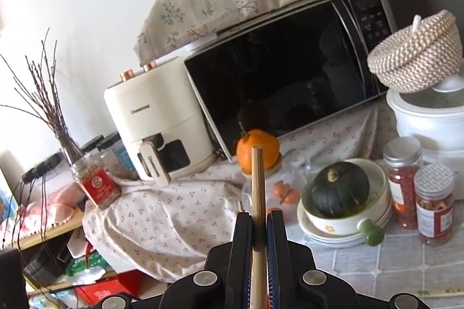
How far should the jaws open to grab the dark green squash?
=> 3.9 inches
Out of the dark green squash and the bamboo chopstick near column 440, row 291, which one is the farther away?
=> the dark green squash
